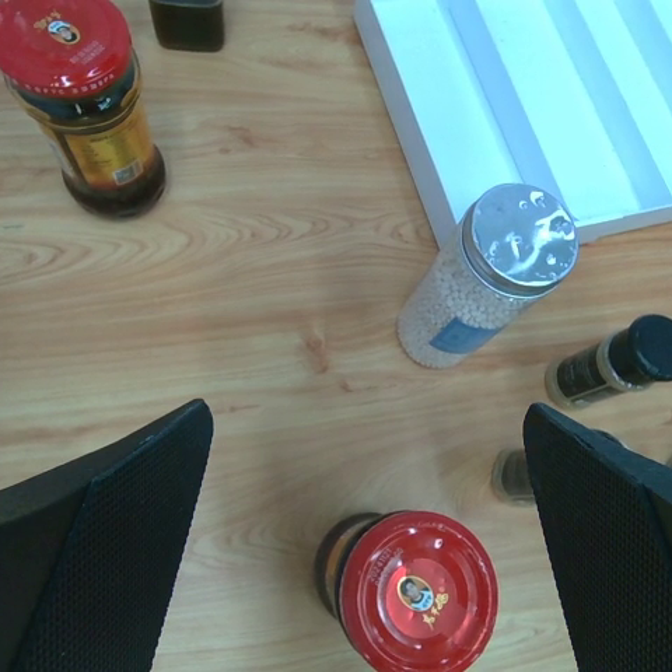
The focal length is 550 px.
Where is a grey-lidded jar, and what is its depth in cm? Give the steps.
Position in the image: (511, 251)
Edges: (447, 242), (519, 314)
Apparent span = √((519 − 447)² + (314 − 242)²) = 102 px
Actual span ≈ 5.2 cm
Depth = focal length × actual span ÷ apparent span = 550 × 5.2 ÷ 102 = 28.0 cm
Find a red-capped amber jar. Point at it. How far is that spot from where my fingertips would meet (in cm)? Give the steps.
Where the fingertips would meet: pixel (366, 415), depth ≈ 14.9 cm
Red-capped amber jar: pixel (63, 56), depth ≈ 26.1 cm
Ahead = object depth − fingertip depth = 26.1 − 14.9 = 11.2 cm
Right of the fingertips ≈ -14.7 cm
Down from the fingertips ≈ -15.7 cm
Total distance = √(ahead² + right² + down²) = √(11.2² + (-14.7)² + (-15.7)²) = 24.2 cm
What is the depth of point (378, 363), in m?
0.388
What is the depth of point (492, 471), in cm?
38.0
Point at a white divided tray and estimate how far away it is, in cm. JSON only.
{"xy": [648, 111], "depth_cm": 50.7}
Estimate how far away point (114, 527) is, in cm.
9.3
